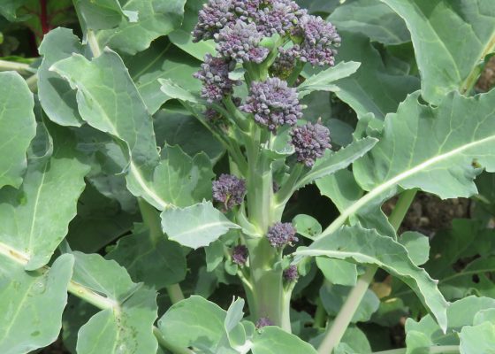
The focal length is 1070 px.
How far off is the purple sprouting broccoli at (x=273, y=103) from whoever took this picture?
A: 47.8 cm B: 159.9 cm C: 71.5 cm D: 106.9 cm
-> C
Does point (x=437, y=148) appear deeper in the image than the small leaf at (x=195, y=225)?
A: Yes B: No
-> A
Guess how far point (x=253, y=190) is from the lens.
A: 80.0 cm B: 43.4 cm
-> A
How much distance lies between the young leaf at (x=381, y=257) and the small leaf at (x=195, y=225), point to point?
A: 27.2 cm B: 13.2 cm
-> B
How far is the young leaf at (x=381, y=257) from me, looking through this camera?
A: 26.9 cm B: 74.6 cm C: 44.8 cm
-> B
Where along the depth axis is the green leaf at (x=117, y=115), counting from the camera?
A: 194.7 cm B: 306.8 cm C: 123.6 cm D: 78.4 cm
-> D
